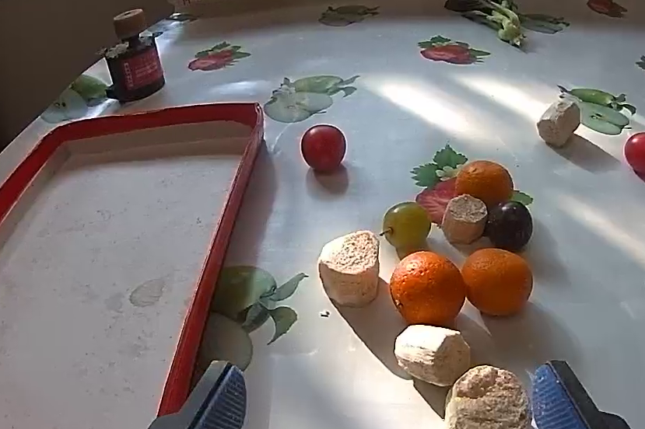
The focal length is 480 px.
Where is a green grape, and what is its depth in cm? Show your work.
Position in the image: (404, 224)
Edges: (382, 224), (431, 224)
Size in the image = 431 - 382 = 49 px
True size ≈ 2.7 cm
Distance from the camera = focal length · true size / size in the image = 480 · 2.7 / 49 = 26.4 cm
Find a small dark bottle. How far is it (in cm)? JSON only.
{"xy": [137, 73], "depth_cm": 42.8}
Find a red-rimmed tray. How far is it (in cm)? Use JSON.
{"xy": [54, 333], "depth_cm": 22.2}
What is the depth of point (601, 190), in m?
0.312
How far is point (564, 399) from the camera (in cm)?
9.7
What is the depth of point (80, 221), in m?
0.294
